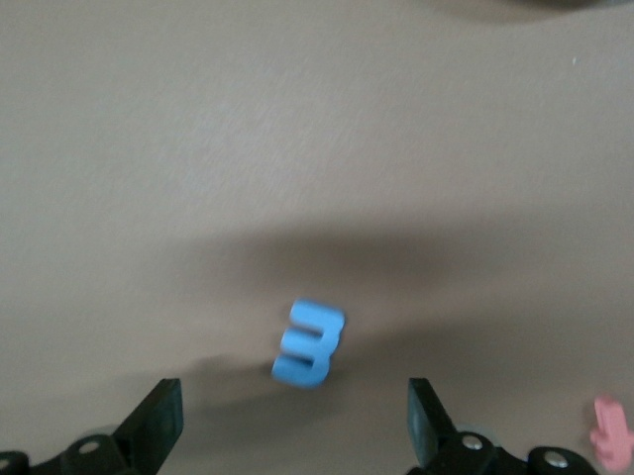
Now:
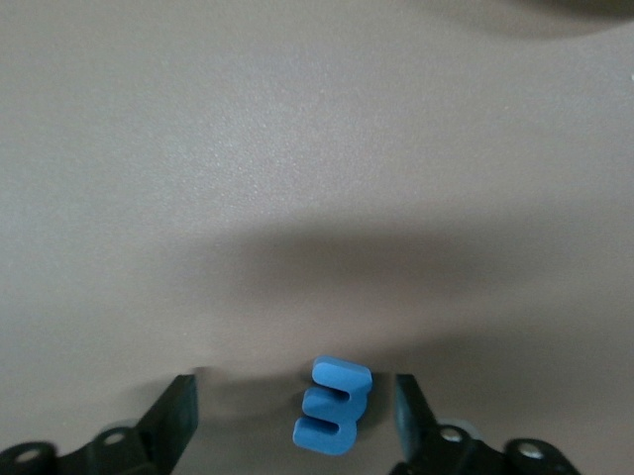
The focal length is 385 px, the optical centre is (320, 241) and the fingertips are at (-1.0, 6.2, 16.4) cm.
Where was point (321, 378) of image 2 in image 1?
[297, 319]
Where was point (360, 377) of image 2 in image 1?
[333, 319]
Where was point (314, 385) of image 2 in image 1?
[291, 326]
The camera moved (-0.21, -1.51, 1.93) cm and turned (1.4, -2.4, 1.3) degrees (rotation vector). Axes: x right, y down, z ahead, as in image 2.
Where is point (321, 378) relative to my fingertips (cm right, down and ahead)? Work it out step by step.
In image 1: (297, 319)
Lens distortion: small
With the camera's turn undone = (297, 319) rotated by (-1.4, 2.4, -1.3) degrees = (315, 329)
Parallax in y = 329 − 378 = -49 px
Pixels from centre = 329 − 241 = 88 px
Depth = (focal length × move down − pixels from centre × move ahead) ÷ parallax = (385 × (-1.51) − 88 × 1.93) ÷ (-49) = (-581.35 − 169.84) ÷ (-49) = -751.19 ÷ (-49) = 15.3 cm
Right of the camera = (x − centre x) × depth ÷ focal length = (321 − 320) × 15.3 ÷ 385 = 0.0 cm
Down from the camera = (y − centre y) × depth ÷ focal length = (378 − 241) × 15.3 ÷ 385 = 5.4 cm
Offset = (right, down, depth) − fingertips = (0.0, 5.4, 15.3) − (-1.0, 6.2, 16.4) = (1.0, -0.8, -1.1) cm
Would the fingertips close on that exact spot? yes
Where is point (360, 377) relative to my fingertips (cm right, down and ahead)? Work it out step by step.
In image 1: (333, 319)
Lens distortion: small
With the camera's turn undone = (333, 319) rotated by (-1.4, 2.4, -1.3) degrees = (351, 329)
Parallax in y = 329 − 377 = -48 px
Pixels from centre = 329 − 241 = 88 px
Depth = (focal length × move down − pixels from centre × move ahead) ÷ parallax = (385 × (-1.51) − 88 × 1.93) ÷ (-48) = (-581.35 − 169.84) ÷ (-48) = -751.19 ÷ (-48) = 15.6 cm
Right of the camera = (x − centre x) × depth ÷ focal length = (360 − 320) × 15.6 ÷ 385 = 1.6 cm
Down from the camera = (y − centre y) × depth ÷ focal length = (377 − 241) × 15.6 ÷ 385 = 5.5 cm
Offset = (right, down, depth) − fingertips = (1.6, 5.5, 15.6) − (-1.0, 6.2, 16.4) = (2.6, -0.7, -0.8) cm
Would the fingertips close on that exact spot? maybe
